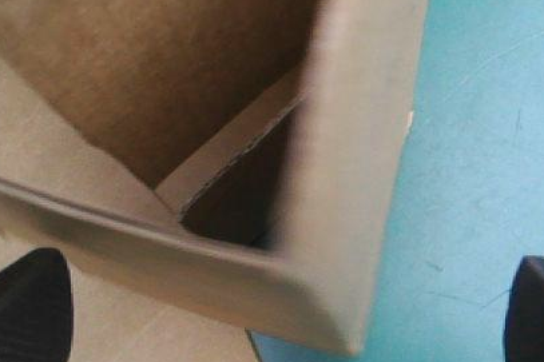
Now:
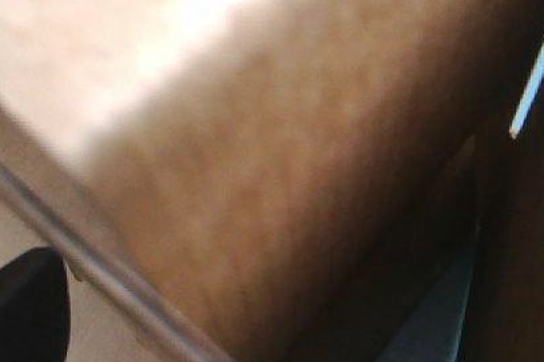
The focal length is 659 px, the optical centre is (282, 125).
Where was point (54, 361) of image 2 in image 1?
on the gripper
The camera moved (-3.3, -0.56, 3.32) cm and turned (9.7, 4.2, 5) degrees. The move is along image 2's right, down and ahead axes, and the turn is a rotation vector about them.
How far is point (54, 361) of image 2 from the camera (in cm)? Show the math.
Match in image 1: it moves with the camera, so can't triangulate
Estimated depth ≈ 11.5 cm
